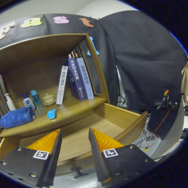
What depth would a depth sensor at the camera report for the spot at pixel (110, 82)?
(A) 1.089 m (B) 0.753 m (C) 0.520 m
(A) 1.089 m
What's the length of the vector from the spot at pixel (41, 54) to the lidded cup at (48, 99)?
(A) 0.066 m (B) 0.194 m (C) 0.333 m (D) 0.113 m
(C) 0.333 m
depth check: the spot at pixel (132, 77) vs the lidded cup at (48, 99), which is farther
(A) the lidded cup at (48, 99) (B) the spot at pixel (132, 77)
(B) the spot at pixel (132, 77)
Depth estimate for the spot at pixel (51, 60), please.
(A) 0.161 m (B) 0.543 m (C) 0.998 m (D) 0.296 m
(B) 0.543 m
What's the distance from my viewpoint to the spot at pixel (41, 54)?
(A) 0.869 m (B) 0.396 m
(B) 0.396 m
What's the 3D distance the spot at pixel (110, 82) to the spot at pixel (12, 51)?
(A) 0.506 m (B) 2.204 m (C) 1.056 m
(C) 1.056 m
How far from the camera would you say the spot at pixel (65, 67) is?
(A) 0.145 m (B) 0.440 m (C) 0.253 m
(B) 0.440 m
